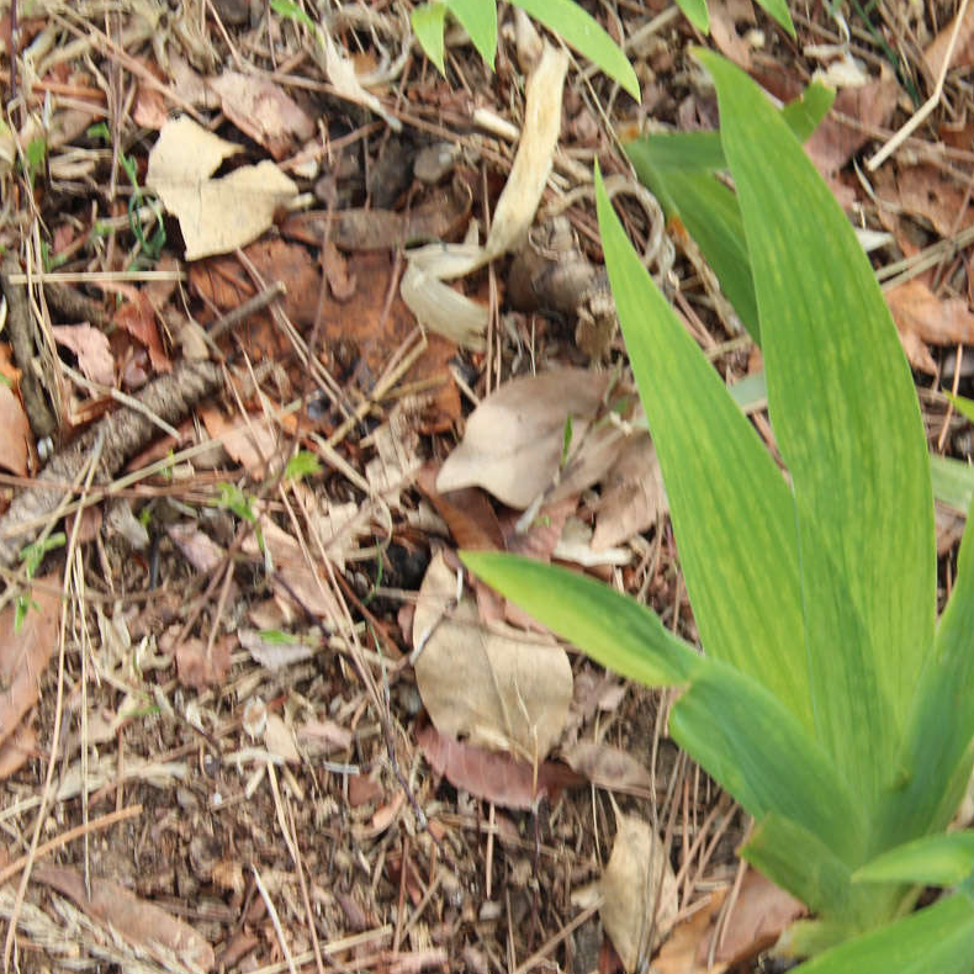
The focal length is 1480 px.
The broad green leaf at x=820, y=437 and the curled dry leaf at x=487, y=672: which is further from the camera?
As for the broad green leaf at x=820, y=437 and the curled dry leaf at x=487, y=672, the farther away is the curled dry leaf.

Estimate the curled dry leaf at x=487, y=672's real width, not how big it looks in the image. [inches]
The span of the curled dry leaf at x=487, y=672 from edge to edge is 2.0in.

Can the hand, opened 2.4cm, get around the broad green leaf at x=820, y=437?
No

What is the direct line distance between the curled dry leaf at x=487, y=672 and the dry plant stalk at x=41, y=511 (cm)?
Straight-line distance, the curled dry leaf at x=487, y=672 to the dry plant stalk at x=41, y=511: 17.5cm.

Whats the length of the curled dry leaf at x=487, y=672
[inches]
In real life, the curled dry leaf at x=487, y=672 is about 2.9in long.

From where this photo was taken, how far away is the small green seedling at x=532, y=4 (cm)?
Relative to the camera, the small green seedling at x=532, y=4 sits at a depth of 52.2cm.

